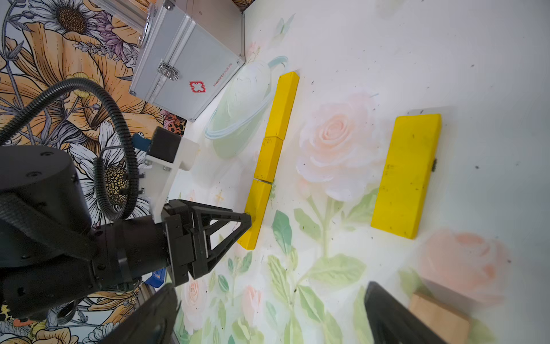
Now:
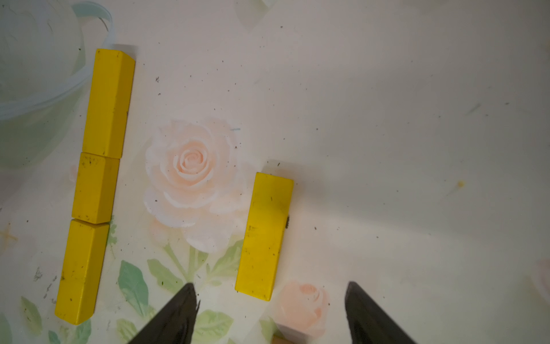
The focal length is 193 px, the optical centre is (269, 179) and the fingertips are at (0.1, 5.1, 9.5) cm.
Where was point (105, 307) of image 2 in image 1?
[262, 244]
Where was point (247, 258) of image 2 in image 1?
[385, 195]
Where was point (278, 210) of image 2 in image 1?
[422, 145]
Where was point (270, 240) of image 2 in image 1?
[412, 176]
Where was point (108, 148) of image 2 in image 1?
[278, 131]
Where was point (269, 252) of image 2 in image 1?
[411, 187]
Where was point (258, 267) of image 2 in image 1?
[398, 203]
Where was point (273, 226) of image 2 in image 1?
[416, 162]
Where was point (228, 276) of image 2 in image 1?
[362, 222]
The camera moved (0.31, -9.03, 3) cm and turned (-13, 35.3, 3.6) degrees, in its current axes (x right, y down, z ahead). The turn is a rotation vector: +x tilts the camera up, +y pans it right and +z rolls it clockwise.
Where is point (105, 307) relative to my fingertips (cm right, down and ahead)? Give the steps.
In image 1: (262, 244)
Lens distortion: small
Without the rotation = (262, 244) rotated by (13, -35.3, -3.6) degrees = (130, 211)
Disparity in y = 211 - 307 = -96 px
Pixels from centre = 211 - 179 = 32 px
Depth = (focal length · move down - pixels from centre · move ahead) / disparity = (193 · (-9.03) - 32 · 3) / (-96) = (-1742.79 - 96) / (-96) = -1838.79 / (-96) = 19.2 cm
Right of the camera ≈ -16.5 cm
Down from the camera ≈ 11.9 cm
From the fingertips = (right, down, depth) - fingertips = (-16.5, 11.9, 19.2) - (0.1, 5.1, 9.5) = (-16.6, 6.8, 9.7) cm
Would the fingertips close on that exact spot? no
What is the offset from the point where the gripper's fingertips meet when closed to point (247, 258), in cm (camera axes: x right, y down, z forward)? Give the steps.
In image 1: (385, 195)
Lens distortion: small
Without the rotation = (385, 195) rotated by (13, -35.3, -3.6) degrees = (254, 148)
Disparity in y = 148 - 258 = -110 px
Pixels from centre = 148 - 179 = -31 px
Depth = (focal length · move down - pixels from centre · move ahead) / disparity = (193 · (-9.03) - (-31) · 3) / (-110) = (-1742.79 - (-93)) / (-110) = -1649.79 / (-110) = 15.0 cm
Right of the camera ≈ -1.7 cm
Down from the camera ≈ 5.7 cm
From the fingertips = (right, down, depth) - fingertips = (-1.7, 5.7, 15.0) - (0.1, 5.1, 9.5) = (-1.8, 0.6, 5.5) cm
Would the fingertips close on that exact spot? no
